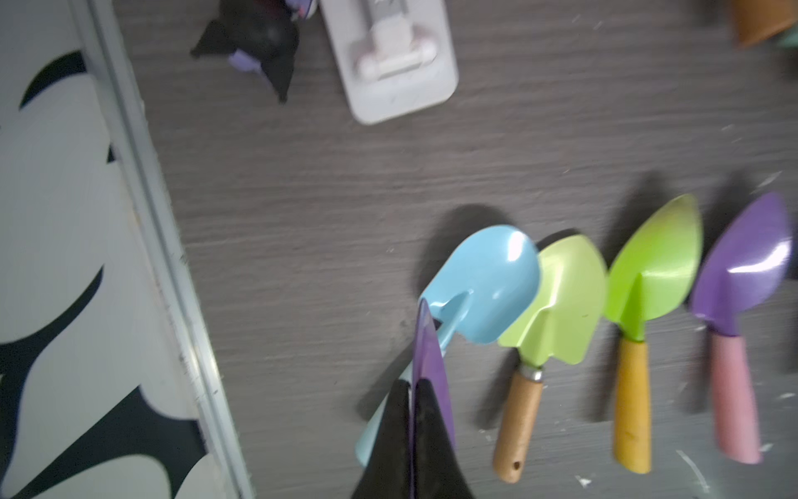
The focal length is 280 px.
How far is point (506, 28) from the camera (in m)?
0.171
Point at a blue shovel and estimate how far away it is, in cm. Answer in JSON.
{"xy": [480, 290], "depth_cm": 20.6}
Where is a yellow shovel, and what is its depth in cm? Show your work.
Location: (552, 329)
Opposite edges: (497, 442), (591, 242)
Apparent size = sqrt((591 - 497)^2 + (442 - 242)^2) = 221 px
True size ≈ 17.0 cm
Distance from the camera = focal length * true size / apparent size = 280 * 17.0 / 221 = 21.5 cm
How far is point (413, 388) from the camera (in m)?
0.087
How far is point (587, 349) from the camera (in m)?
0.239
